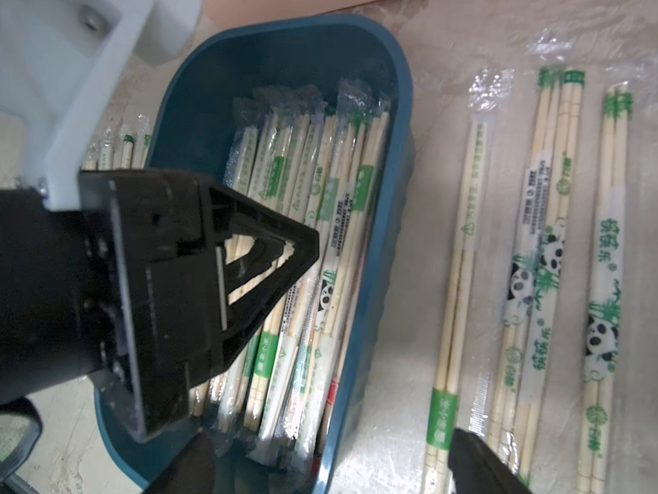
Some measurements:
Input: How far should I advance the hand so its fingertips are level with the dark teal storage box located at (317, 50)? Tell me briefly.
Output: Still 159 mm.
Input: What's the left-right separation from the fingertips to the dark teal storage box located at (317, 50)? Tell me briefly.
Output: 10 mm to the left, approximately.
